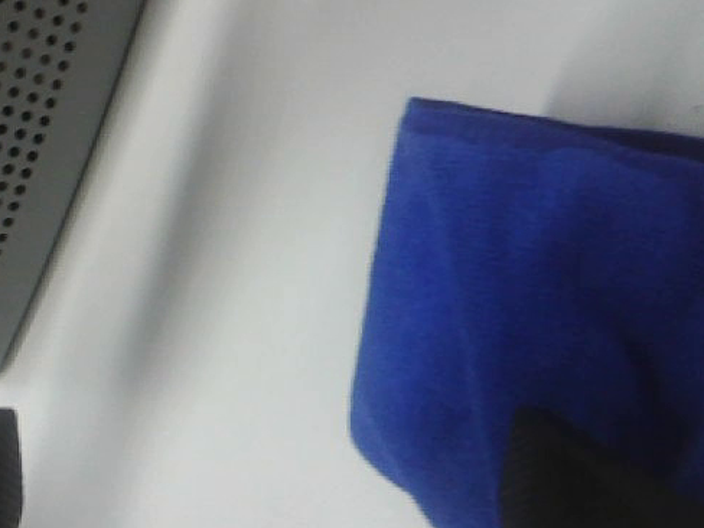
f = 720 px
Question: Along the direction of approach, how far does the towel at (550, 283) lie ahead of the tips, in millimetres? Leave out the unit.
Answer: 20

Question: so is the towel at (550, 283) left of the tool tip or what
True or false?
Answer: false

